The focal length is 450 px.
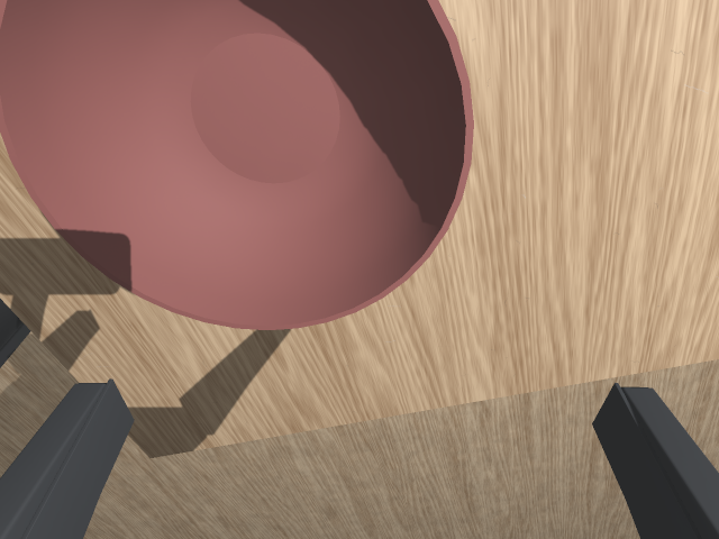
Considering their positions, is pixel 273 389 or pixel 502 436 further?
pixel 502 436

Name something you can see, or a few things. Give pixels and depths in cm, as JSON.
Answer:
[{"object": "bowl", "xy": [240, 146], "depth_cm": 23.2}]

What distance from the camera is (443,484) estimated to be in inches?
70.97

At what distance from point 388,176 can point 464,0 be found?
0.08m

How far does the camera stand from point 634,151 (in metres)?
0.24

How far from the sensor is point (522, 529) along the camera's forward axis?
203.2cm

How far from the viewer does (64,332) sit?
31.1 cm

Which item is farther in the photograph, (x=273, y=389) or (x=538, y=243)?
(x=273, y=389)

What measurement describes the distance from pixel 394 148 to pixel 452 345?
0.16 meters

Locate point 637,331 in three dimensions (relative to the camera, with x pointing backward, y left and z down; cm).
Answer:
(-31.9, -19.5, 4.4)

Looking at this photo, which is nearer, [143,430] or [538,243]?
[538,243]

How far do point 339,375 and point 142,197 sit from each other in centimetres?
18.9

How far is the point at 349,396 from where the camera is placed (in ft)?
1.16

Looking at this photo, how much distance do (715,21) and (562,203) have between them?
4.04 inches

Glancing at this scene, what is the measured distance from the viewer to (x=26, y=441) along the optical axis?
1597 mm

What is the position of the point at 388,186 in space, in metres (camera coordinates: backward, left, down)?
(-0.225, -0.014, -0.041)

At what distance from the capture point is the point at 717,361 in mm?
1410

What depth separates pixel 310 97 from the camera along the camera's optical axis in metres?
0.22
